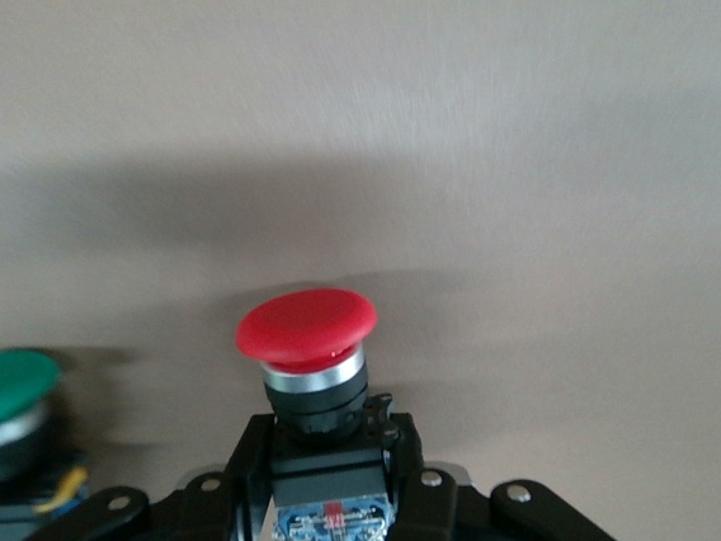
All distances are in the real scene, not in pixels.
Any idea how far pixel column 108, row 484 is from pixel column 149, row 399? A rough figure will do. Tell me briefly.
Roughly 39 millimetres.
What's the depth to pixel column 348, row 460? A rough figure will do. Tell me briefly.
Maybe 141 millimetres.
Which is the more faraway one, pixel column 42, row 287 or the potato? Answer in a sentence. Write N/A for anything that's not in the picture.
N/A
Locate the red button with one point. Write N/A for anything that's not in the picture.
column 306, row 328
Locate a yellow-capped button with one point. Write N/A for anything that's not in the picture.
N/A
